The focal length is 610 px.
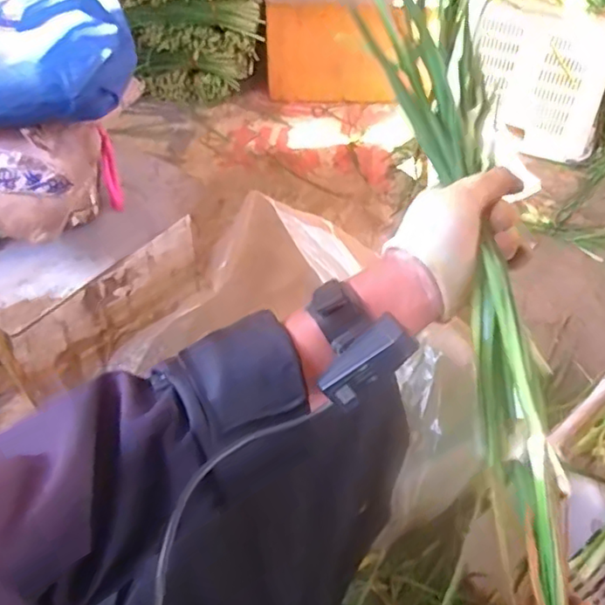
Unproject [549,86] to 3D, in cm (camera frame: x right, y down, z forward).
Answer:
(68.5, -59.8, 159.0)

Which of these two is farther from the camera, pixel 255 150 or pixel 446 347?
pixel 255 150

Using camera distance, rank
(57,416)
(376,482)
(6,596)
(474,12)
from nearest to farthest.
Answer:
1. (6,596)
2. (57,416)
3. (376,482)
4. (474,12)

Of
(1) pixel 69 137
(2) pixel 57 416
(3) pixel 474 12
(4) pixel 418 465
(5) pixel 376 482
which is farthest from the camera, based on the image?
(3) pixel 474 12

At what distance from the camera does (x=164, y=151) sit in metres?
1.661

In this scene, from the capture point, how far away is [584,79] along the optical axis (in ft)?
5.159

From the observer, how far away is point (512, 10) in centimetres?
156.6

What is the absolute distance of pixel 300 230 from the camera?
1.008 metres

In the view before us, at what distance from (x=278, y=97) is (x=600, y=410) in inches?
55.17

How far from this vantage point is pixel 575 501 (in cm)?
65.5

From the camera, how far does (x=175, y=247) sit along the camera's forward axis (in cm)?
108.7

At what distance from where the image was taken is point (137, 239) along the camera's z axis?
3.199 ft

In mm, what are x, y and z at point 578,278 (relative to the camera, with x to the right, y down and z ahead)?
(642, -56, 1366)

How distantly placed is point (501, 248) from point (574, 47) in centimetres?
142.5

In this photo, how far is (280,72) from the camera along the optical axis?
176.4cm

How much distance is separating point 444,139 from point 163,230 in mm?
606

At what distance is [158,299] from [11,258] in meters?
0.293

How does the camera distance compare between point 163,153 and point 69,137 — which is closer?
point 69,137

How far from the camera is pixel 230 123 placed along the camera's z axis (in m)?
1.739

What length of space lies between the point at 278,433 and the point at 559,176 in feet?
5.052

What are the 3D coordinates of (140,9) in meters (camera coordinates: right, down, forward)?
(-0.442, -0.804, 1.646)

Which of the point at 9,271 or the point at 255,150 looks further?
the point at 255,150

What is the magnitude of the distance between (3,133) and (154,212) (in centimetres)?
26.3
